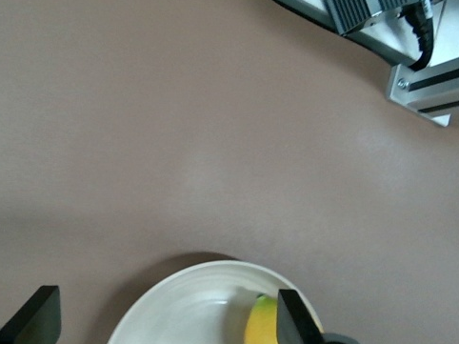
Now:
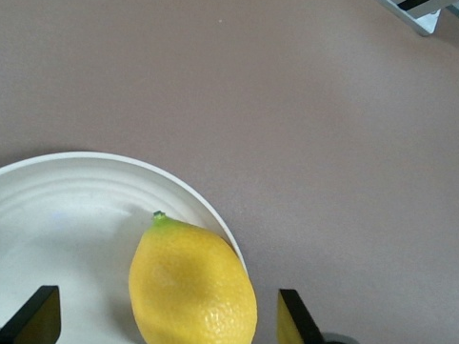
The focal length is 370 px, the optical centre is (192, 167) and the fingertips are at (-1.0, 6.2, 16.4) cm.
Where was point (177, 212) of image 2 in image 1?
[269, 289]
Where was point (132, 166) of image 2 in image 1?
[240, 264]
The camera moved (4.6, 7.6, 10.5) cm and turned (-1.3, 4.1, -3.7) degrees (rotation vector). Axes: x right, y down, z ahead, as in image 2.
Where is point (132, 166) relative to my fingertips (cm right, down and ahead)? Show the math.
Match in image 1: (240, 264)
Lens distortion: small
Without the rotation = (240, 264) rotated by (1.3, -4.1, 3.7) degrees = (207, 257)
Shift in y = 257 − 166 = 91 px
Pixels from centre = 257 − 167 = 90 px
Depth = (focal length × move down − pixels from centre × move ahead) ÷ shift = (370 × 7.6 − 90 × 10.5) ÷ 91 = (2812 − 945) ÷ 91 = 1867 ÷ 91 = 20.5 cm
Right of the camera = (x − centre x) × depth ÷ focal length = (132 − 192) × 20.5 ÷ 370 = -3.3 cm
Down from the camera = (y − centre y) × depth ÷ focal length = (166 − 167) × 20.5 ÷ 370 = -0.1 cm
From the fingertips = (right, down, depth) − fingertips = (-3.3, -0.1, 20.5) − (-1.0, 6.2, 16.4) = (-2.3, -6.3, 4.1) cm
Would closing now pinch that exact spot? no
